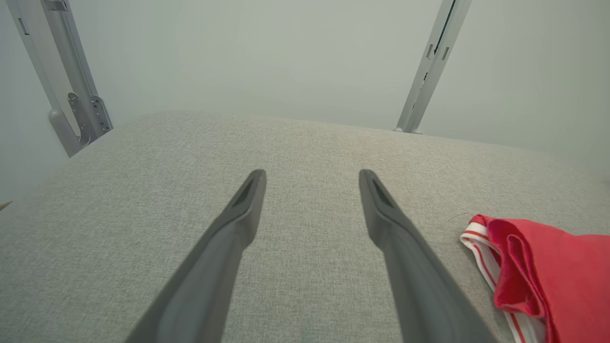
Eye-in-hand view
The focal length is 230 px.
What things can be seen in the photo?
Folded fabric, gripper fingers, metal posts, grey surface, pale wall

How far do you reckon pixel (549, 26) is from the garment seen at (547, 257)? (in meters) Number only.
0.777

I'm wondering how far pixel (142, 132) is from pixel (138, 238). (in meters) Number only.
0.217

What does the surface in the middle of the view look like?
Plain, grey and finely textured

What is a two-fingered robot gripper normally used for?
Grasping and holding objects

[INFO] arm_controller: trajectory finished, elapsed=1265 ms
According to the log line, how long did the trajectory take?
1265 ms

